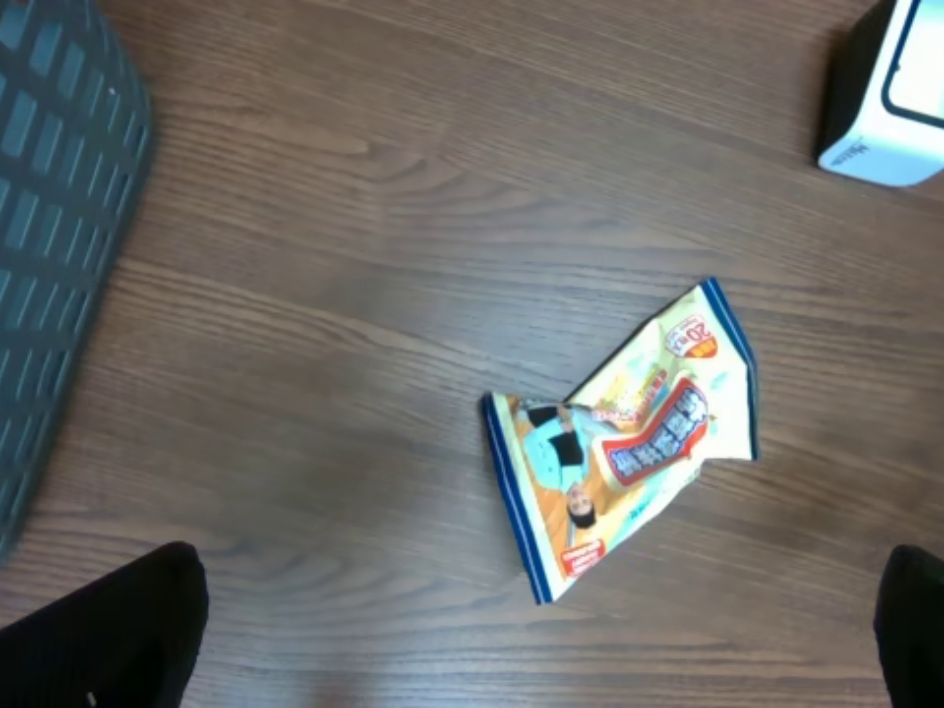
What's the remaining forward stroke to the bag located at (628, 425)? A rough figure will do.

about 30 cm

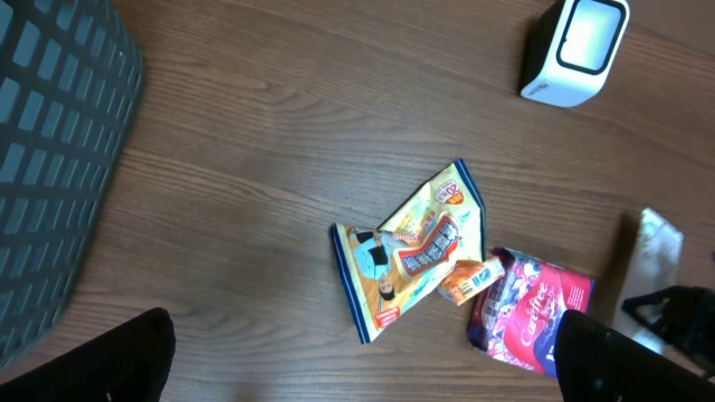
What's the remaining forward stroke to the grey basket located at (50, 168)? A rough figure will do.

about 20 cm

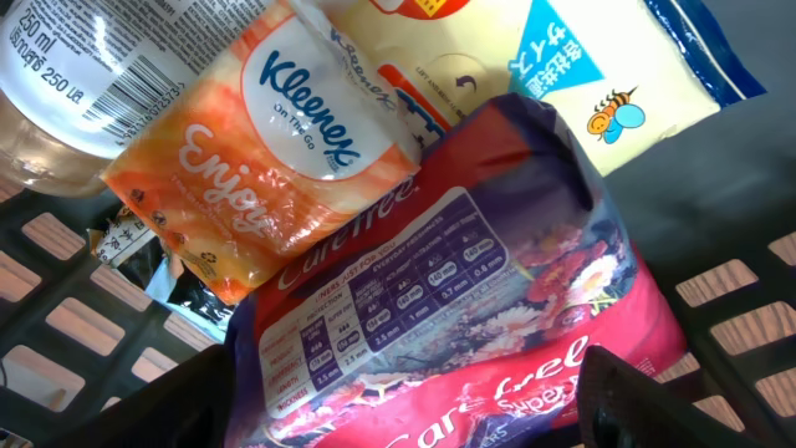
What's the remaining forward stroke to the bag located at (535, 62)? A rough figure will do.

about 6 cm

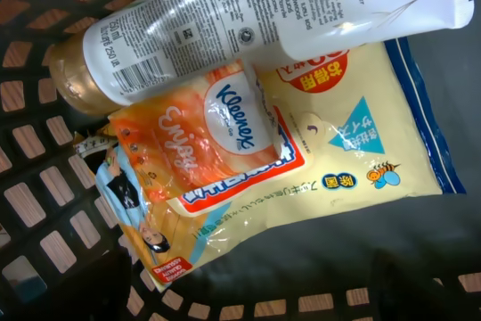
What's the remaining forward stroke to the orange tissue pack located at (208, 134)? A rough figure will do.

about 6 cm

